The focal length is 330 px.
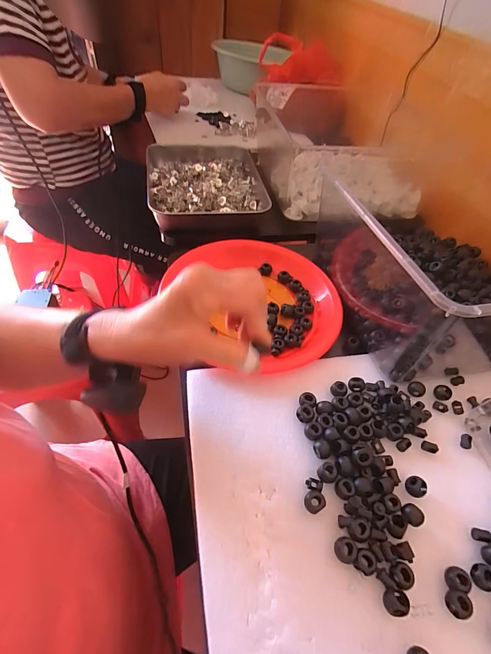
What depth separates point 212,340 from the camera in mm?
254

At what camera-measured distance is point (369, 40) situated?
690mm

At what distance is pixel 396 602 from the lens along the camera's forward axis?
24.0 centimetres

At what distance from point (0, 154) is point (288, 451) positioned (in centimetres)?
84.2

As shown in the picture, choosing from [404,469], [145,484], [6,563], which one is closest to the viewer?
[6,563]

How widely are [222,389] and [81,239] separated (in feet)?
2.251

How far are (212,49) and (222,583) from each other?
1.163 meters

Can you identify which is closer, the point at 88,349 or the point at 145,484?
the point at 88,349

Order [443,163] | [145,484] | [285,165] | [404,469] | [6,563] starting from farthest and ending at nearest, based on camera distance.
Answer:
[285,165] → [443,163] → [145,484] → [404,469] → [6,563]

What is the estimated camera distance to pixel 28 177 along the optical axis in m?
0.727

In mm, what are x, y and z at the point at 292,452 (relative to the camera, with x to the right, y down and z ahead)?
(44, 119, 315)

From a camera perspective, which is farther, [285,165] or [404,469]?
[285,165]

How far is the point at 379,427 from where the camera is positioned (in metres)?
0.325

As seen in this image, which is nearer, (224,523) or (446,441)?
(224,523)

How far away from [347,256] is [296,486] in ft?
1.043

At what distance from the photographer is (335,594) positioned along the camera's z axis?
25.1 centimetres

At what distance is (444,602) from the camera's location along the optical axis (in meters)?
0.252

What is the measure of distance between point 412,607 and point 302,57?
0.991 metres

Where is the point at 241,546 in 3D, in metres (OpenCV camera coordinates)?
(-0.003, 0.177, 0.268)

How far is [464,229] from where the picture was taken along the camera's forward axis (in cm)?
54.1

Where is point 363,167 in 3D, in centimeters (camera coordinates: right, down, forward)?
(23.1, -31.1, 64.9)

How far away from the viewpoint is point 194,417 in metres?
0.329

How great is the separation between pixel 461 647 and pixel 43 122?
0.851 metres
